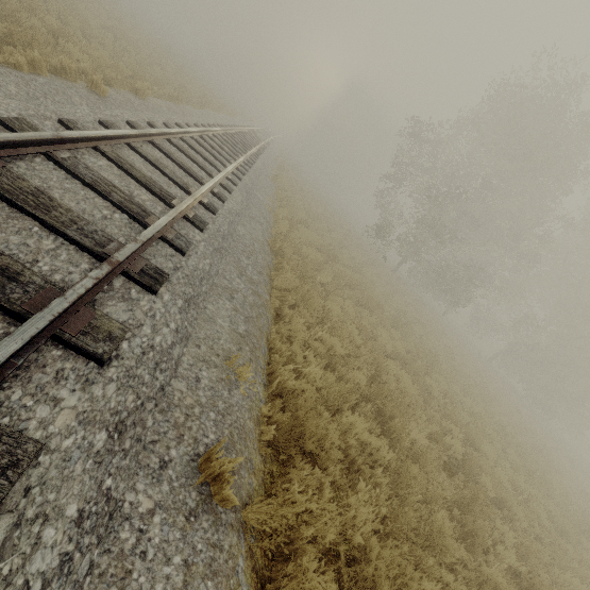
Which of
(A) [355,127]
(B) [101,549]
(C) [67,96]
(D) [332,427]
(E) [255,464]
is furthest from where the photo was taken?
(A) [355,127]

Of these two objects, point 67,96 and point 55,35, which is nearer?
point 67,96

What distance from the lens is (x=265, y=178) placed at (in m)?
16.9

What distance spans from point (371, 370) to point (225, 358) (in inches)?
188

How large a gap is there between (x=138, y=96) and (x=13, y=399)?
11.5 m

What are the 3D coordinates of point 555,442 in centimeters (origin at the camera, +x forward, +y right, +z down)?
(2255, 1789, 1014)

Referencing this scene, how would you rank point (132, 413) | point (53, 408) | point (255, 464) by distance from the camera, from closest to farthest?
1. point (53, 408)
2. point (132, 413)
3. point (255, 464)

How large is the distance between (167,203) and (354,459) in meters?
5.04

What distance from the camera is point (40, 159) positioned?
4116mm

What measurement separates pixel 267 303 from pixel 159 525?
4.45 m

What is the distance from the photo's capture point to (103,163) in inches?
205

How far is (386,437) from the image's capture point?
5940 mm

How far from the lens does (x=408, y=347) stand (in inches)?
498

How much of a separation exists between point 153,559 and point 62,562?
0.53 meters

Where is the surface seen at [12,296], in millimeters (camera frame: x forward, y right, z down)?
(2465, -2000, 11)

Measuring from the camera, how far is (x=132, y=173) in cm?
550

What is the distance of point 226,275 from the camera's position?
5.70m

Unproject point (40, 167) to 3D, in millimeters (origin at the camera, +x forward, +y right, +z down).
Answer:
(3980, -2871, -1440)

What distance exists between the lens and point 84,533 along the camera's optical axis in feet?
6.07

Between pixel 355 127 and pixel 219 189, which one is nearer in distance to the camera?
pixel 219 189

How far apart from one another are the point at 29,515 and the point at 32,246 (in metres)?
2.23

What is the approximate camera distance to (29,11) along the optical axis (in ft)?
30.4

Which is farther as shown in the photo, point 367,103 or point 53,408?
point 367,103
